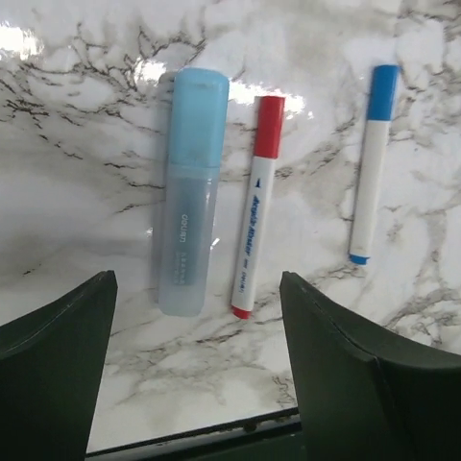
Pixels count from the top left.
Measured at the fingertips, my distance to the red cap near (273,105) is 9.8 cm.
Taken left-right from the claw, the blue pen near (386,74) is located 10.4 cm to the right.
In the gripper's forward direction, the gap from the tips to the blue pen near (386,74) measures 12.4 cm.
